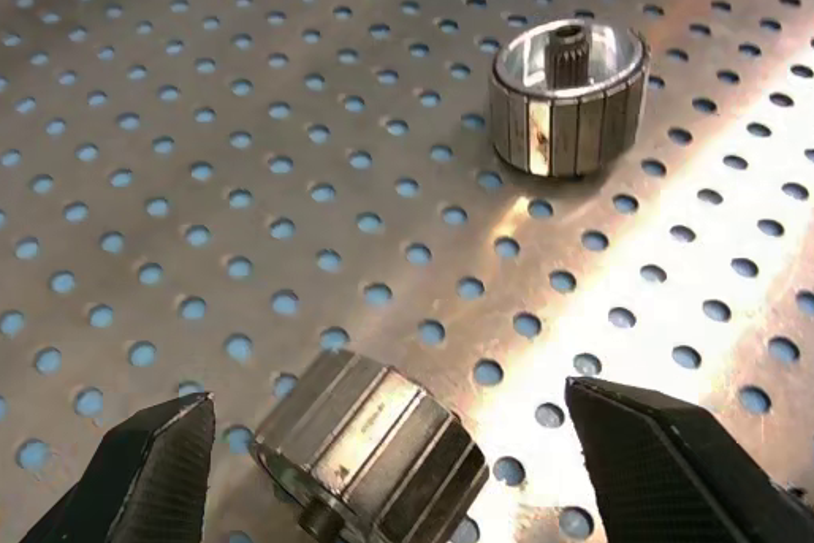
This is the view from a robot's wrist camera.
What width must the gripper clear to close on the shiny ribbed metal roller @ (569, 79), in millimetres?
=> 36 millimetres.
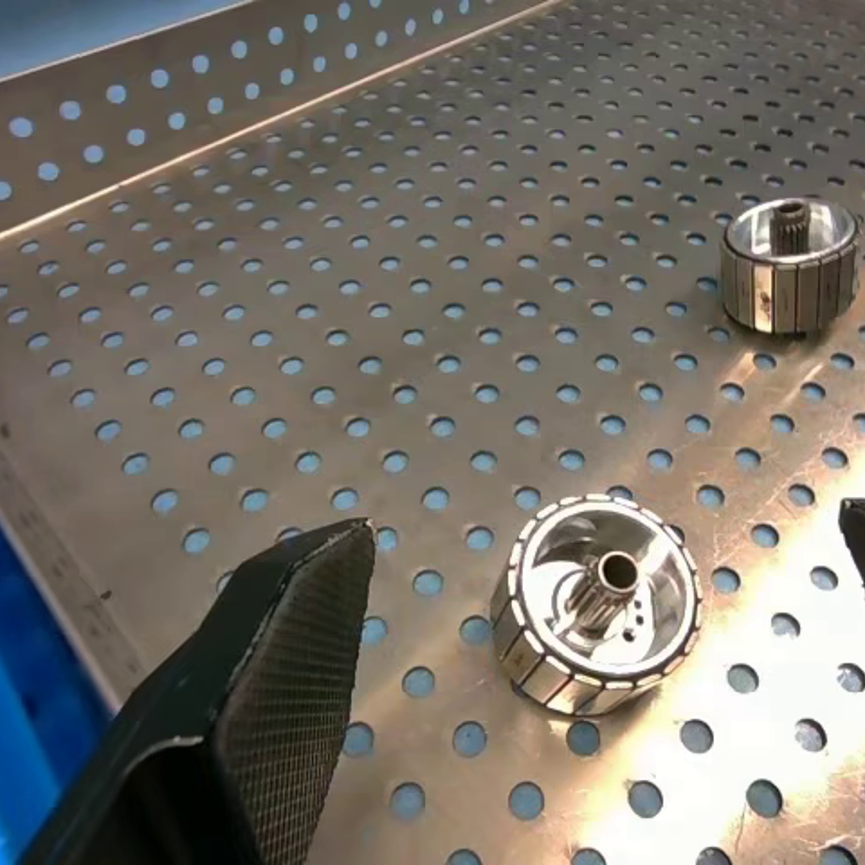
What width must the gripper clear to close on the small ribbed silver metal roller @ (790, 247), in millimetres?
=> 35 millimetres.
